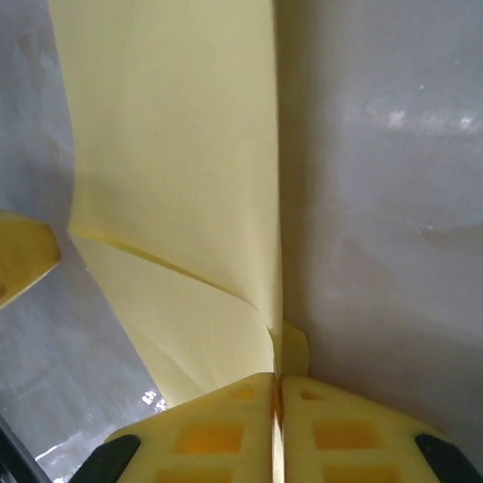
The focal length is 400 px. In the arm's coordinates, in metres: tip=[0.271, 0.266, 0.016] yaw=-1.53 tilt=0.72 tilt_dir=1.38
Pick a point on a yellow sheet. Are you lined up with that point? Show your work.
Yellow sheet: pixel (170, 83)
Going straight down, the gripper lands at: (295, 381)
Offset right in the picture ≈ -0.036 m
Offset up in the picture ≈ 0.070 m
Picture right, in the arm's axes = (cos(yaw), sin(yaw)) = (cos(-1.53), sin(-1.53)) = (0.041, -0.999)
Picture up, in the arm's axes = (-sin(yaw), cos(yaw)) = (0.999, 0.041)
Move = offset right × picture right + offset up × picture up = -0.036 × (0.041, -0.999) + 0.070 × (0.999, 0.041) = (0.068, 0.039) m
Target = tip + move = (0.271, 0.266) + (0.068, 0.039) = (0.339, 0.305) m
Length of the move = √(0.068² + 0.039²) = 0.078 m
Lined up (within 0.02 m)? 0.078 ≥ 0.02, so no
